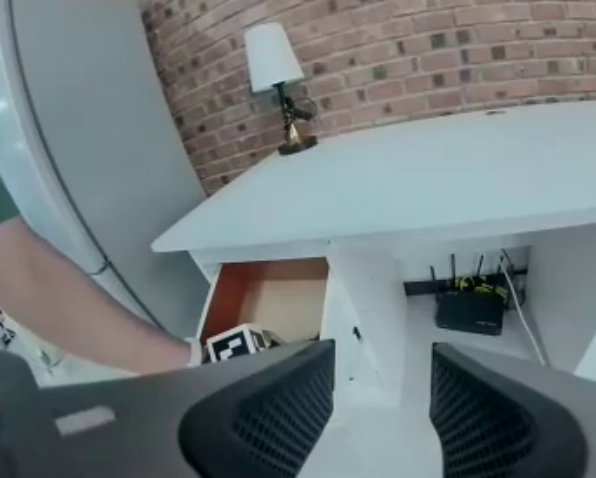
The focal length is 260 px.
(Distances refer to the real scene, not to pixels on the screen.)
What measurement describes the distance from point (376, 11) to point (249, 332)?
83.6cm

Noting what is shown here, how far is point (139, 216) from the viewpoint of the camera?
33.85 inches

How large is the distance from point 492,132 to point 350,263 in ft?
1.350

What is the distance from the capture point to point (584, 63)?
364 millimetres

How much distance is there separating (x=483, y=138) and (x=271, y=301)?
0.586 m

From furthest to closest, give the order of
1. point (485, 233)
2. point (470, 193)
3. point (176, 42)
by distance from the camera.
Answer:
point (176, 42)
point (470, 193)
point (485, 233)

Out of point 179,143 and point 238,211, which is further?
point 179,143

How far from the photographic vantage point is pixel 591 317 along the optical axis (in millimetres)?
322

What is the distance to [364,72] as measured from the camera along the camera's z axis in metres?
0.688

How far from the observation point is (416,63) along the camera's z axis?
0.611 m

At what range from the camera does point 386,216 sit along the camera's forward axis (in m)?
0.308

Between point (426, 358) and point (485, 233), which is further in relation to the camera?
point (426, 358)

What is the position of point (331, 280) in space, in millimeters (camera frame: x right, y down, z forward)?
(55, 73, 458)

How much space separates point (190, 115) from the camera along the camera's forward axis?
1017mm

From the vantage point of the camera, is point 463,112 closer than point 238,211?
No

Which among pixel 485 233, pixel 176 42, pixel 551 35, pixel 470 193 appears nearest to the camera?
pixel 485 233

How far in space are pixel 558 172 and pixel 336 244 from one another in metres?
0.317

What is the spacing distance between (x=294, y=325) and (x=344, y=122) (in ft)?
2.064

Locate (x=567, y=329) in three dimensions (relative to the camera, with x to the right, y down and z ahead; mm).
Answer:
(657, 262, 431)

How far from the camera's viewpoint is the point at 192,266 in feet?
3.393

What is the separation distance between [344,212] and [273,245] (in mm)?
136

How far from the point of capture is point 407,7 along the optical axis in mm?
531

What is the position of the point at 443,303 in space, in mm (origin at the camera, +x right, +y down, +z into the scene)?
(524, 253, 866)
